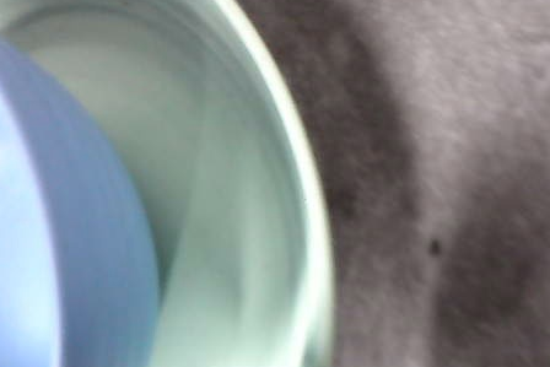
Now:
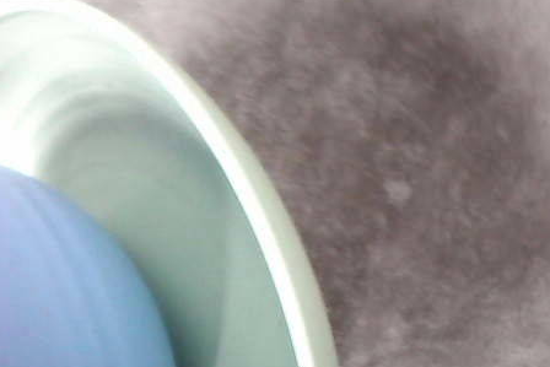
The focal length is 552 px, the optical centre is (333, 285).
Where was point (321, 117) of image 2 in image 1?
out of view
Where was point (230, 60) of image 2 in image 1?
out of view
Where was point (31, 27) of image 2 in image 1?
out of view
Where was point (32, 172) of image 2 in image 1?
out of view
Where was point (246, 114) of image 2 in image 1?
out of view
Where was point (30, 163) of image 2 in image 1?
out of view
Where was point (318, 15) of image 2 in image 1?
out of view
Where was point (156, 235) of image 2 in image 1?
out of view
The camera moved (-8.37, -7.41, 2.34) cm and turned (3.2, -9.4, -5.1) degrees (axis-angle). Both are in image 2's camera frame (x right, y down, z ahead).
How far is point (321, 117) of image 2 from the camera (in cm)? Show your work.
In image 1: out of view, so can't triangulate
Estimated depth ≈ 18.6 cm
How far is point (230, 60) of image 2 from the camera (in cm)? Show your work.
In image 1: out of view, so can't triangulate
Estimated depth ≈ 21.0 cm
